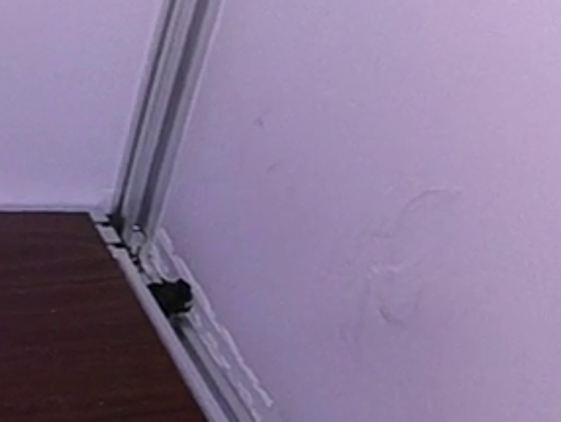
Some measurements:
**What's the camera depth reading for pixel 224,389? In millimeters, please.**
about 390 millimeters

**Quick one: pixel 197,265 or pixel 314,126, which is farther out from the camera?**
pixel 197,265

**Pixel 314,126 is how far from pixel 471,417? In millimeters, please.**
about 172 millimeters

**For my depth test, please say which of pixel 242,275 and pixel 124,105 is the farther object.**
pixel 124,105

